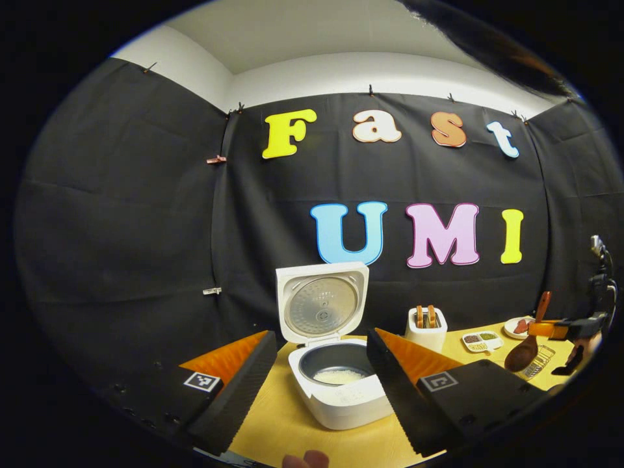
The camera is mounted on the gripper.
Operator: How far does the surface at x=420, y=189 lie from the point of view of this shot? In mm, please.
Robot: That's 796 millimetres.
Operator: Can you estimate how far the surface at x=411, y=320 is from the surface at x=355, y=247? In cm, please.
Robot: Best guess: 40.5 centimetres.
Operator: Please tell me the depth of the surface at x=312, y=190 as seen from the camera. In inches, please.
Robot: Roughly 36.1 inches.
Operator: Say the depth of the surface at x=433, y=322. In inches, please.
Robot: I'd say 20.2 inches.
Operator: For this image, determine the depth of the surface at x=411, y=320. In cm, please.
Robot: That's 58.6 centimetres.
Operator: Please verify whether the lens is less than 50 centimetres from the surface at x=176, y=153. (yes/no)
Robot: No
